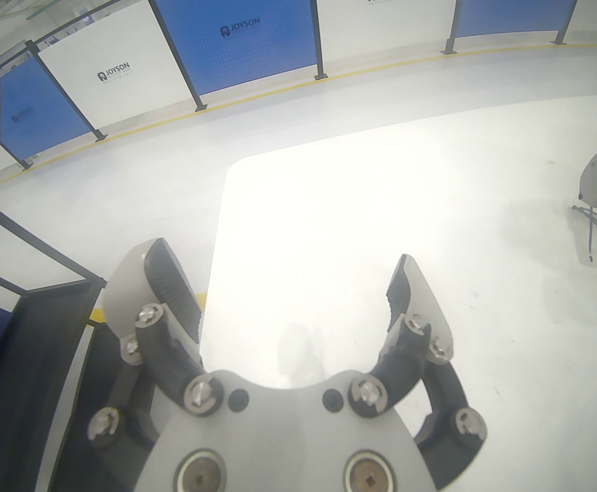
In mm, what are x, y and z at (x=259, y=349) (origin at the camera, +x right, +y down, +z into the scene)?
(-33, 113, 243)

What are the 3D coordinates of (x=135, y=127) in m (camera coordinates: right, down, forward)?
(-2.089, -1.600, 2.906)

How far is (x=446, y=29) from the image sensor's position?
2.246m

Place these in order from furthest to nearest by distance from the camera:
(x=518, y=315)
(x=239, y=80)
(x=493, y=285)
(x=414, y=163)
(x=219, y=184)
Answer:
(x=239, y=80), (x=219, y=184), (x=414, y=163), (x=493, y=285), (x=518, y=315)

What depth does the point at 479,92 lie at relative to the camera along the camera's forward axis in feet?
5.973

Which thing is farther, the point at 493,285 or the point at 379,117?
the point at 379,117

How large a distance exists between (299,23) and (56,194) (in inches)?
127.09

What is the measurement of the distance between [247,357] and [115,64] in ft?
11.948

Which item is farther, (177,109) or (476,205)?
(177,109)

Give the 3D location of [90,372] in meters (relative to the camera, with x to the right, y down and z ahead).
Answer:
(-0.902, 0.571, 0.946)

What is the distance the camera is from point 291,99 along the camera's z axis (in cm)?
239.5

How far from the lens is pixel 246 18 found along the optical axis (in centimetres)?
212.6

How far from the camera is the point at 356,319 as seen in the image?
24.0 cm

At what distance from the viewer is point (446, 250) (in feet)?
0.870

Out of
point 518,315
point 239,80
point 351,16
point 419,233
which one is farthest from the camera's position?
point 239,80

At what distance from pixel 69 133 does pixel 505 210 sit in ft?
15.253

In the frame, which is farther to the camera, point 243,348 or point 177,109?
point 177,109

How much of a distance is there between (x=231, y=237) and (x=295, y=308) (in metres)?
0.158

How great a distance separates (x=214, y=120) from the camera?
8.140 feet

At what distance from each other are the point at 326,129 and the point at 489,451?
2103 millimetres

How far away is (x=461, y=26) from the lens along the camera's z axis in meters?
2.201

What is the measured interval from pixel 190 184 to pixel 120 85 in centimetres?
201.0

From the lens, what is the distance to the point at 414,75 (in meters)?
2.190
